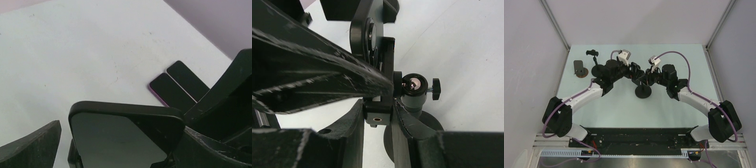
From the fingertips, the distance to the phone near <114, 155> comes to 3 cm.
